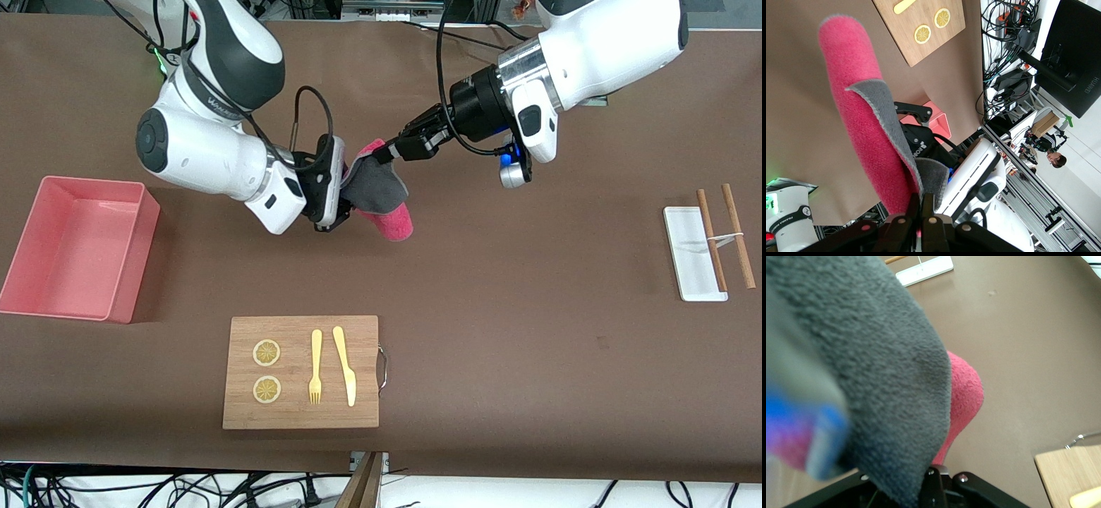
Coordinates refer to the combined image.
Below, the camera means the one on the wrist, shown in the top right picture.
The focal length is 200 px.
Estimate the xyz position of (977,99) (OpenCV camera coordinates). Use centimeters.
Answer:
(24.5, -16.8, 118.4)

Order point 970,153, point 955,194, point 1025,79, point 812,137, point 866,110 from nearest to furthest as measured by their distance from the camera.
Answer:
point 866,110 < point 955,194 < point 970,153 < point 812,137 < point 1025,79

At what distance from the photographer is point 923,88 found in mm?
845

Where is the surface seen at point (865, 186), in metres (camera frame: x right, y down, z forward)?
(-0.406, 0.340, 1.182)

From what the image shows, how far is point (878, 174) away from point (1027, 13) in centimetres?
94.1

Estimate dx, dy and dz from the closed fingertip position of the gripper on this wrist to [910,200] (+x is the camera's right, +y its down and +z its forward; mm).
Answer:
(-7, -10, -17)

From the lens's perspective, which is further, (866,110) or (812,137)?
(812,137)

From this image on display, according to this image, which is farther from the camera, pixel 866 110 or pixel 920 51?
pixel 920 51

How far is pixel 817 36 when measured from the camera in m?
0.488

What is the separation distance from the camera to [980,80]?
1.058 m

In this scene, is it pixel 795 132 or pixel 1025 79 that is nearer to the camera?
pixel 795 132

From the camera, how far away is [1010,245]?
9.7cm

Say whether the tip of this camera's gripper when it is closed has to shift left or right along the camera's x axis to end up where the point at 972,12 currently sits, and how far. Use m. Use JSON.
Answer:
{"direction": "right", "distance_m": 0.141}

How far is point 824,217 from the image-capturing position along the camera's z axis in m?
1.174

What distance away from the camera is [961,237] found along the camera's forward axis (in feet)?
0.343

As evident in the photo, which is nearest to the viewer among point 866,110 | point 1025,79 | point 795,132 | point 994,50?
point 866,110

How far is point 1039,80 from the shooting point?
3.974 feet

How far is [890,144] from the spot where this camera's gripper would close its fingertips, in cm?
5.7

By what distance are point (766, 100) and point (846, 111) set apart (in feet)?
1.688

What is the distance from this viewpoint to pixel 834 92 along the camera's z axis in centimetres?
17.7

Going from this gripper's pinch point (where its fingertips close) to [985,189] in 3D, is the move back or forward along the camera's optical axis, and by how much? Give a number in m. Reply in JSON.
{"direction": "forward", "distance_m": 0.110}

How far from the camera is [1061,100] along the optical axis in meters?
1.115

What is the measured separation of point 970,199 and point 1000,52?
0.882 m

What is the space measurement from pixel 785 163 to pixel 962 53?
30.86 inches

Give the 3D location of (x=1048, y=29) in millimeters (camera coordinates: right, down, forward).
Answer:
(598, -519, 1061)

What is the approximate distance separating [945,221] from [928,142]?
0.171m

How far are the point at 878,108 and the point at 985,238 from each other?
0.120 m
